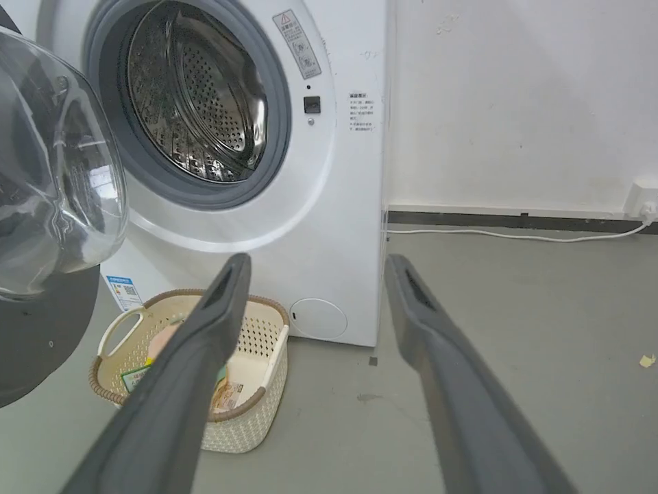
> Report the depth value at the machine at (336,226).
52 cm.
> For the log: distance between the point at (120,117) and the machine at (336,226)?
42 cm.
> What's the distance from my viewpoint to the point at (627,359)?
65 cm.
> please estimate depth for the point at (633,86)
79 cm.
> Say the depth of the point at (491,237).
102 cm.
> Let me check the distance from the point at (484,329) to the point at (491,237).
38 cm.
